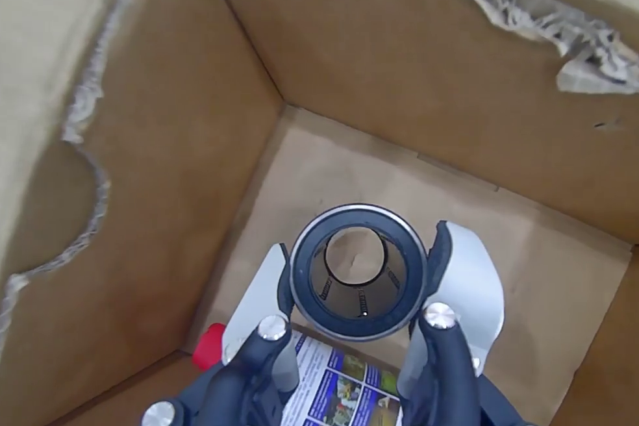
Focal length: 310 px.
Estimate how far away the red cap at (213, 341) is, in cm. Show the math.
Physical size ≈ 3.1 cm
Opposite edges: (201, 369), (221, 324)
Apparent size = √((221 − 201)² + (369 − 324)²) = 49 px
Distance = focal length × physical size ÷ apparent size = 310 × 3.1 ÷ 49 = 19.6 cm
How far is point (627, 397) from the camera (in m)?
0.175
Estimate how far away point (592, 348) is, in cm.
21.9
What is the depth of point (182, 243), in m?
0.189
